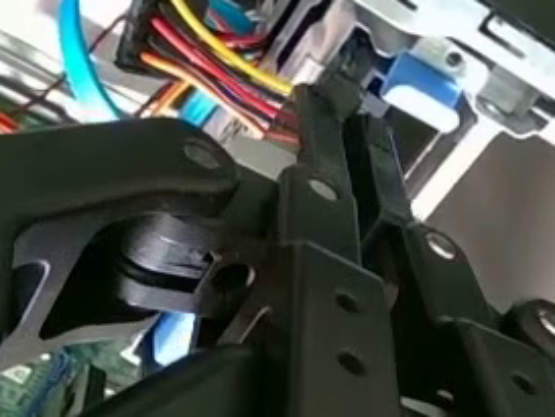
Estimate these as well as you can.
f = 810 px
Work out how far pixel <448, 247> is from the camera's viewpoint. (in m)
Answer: 0.133 metres
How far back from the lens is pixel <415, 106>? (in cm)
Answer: 16.6 centimetres
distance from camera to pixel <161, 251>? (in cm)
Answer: 11.2 centimetres
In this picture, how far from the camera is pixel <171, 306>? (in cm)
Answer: 11.7 centimetres
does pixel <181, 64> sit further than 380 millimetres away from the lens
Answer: no
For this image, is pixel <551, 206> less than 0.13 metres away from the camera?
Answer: no
